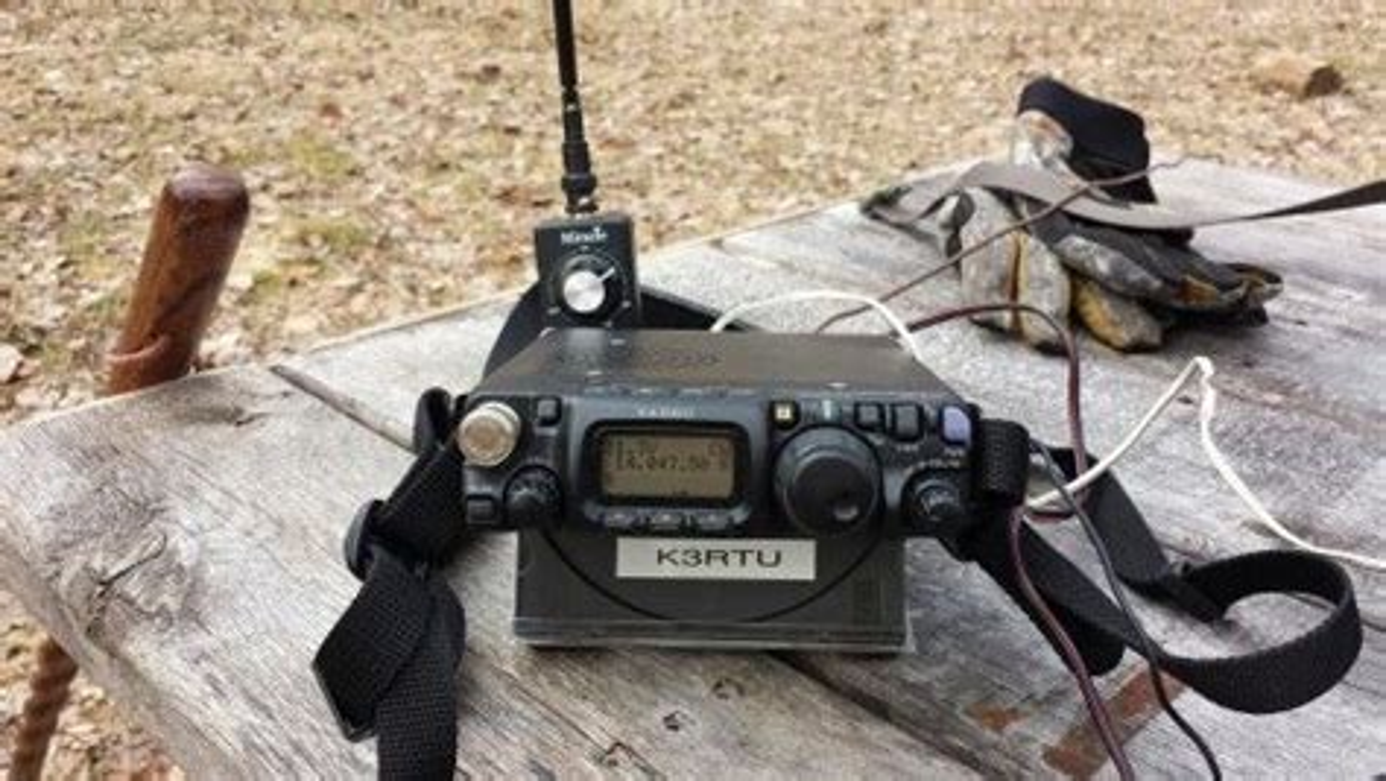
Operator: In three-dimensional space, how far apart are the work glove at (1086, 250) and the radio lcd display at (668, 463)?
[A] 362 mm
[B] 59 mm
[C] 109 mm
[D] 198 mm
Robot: A
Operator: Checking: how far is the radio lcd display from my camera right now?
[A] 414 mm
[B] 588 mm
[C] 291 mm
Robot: B
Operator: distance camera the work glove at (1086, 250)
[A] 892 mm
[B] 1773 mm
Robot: A
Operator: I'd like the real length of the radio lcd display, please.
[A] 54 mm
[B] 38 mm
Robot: B
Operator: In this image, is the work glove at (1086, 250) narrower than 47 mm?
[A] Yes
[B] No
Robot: B
